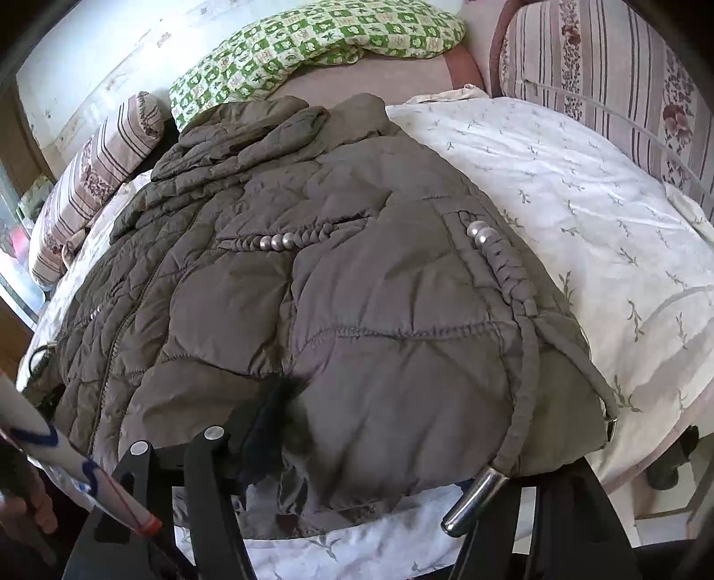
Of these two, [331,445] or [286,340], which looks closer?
[331,445]

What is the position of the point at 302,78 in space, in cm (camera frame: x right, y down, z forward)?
(-12.2, -53.3, 47.2)

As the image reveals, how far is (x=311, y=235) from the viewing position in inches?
6.34

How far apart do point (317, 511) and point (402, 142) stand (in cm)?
27.8

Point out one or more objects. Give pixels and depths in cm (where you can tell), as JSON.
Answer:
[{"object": "striped cushion", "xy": [603, 66]}, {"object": "jacket", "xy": [357, 290], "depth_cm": 11.0}, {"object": "bed", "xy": [580, 200]}]

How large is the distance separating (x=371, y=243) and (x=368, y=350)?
5.6 centimetres

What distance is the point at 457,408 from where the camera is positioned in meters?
0.072

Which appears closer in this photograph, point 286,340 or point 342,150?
point 286,340

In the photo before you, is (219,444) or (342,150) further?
(342,150)

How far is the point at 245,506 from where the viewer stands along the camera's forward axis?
7.8cm

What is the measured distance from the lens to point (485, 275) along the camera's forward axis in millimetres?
103

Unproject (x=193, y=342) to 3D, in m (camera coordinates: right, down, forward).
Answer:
(-0.083, 0.019, 0.125)

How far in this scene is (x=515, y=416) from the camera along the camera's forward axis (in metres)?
0.066

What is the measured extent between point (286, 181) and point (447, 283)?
0.208 metres

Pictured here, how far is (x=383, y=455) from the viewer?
7.0 cm

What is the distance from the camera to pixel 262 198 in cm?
23.1

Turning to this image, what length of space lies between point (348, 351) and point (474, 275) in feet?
0.194

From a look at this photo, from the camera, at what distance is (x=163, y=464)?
0.055 metres
